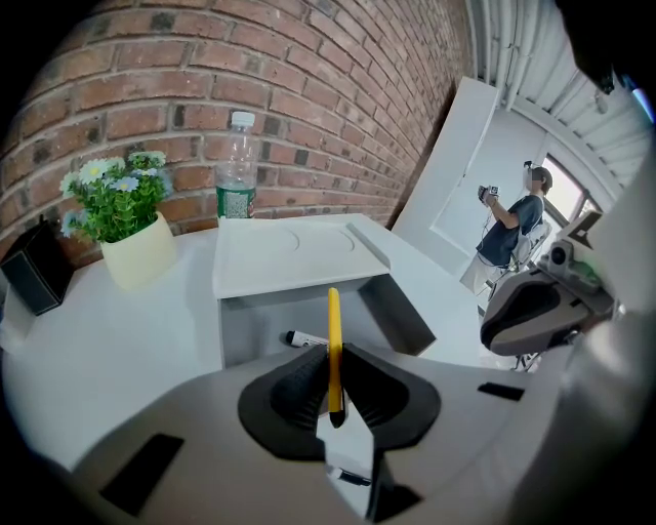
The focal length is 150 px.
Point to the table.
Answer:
(113,349)

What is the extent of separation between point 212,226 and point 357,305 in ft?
1.184

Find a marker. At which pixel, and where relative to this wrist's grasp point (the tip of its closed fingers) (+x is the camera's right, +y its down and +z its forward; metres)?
[304, 337], offset (-0.034, 0.029, 0.055)

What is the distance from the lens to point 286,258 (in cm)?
18.5

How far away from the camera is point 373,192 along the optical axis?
73.1 centimetres

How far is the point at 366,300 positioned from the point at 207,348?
239 millimetres

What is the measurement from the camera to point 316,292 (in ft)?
0.711

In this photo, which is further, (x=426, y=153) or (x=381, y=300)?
(x=426, y=153)

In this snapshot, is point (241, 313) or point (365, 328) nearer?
point (241, 313)

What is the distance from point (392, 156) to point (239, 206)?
761mm

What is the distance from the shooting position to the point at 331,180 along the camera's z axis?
19.43 inches

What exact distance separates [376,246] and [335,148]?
0.370 metres

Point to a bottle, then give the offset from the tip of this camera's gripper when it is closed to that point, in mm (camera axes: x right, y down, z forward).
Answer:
[236, 169], offset (-141, -193, 75)

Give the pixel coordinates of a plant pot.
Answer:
(132, 253)

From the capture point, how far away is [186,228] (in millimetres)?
263

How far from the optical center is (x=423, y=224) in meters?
0.985

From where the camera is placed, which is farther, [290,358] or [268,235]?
[268,235]

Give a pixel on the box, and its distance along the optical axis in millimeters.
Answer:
[261,327], 171 millimeters

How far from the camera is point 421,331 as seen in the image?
7.44 inches

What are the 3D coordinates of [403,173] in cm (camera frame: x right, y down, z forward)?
(47.4, -57.6, 83.0)

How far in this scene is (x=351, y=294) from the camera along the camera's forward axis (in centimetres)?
25.8

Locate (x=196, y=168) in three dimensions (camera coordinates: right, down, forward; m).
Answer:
(-0.253, -0.187, 0.214)
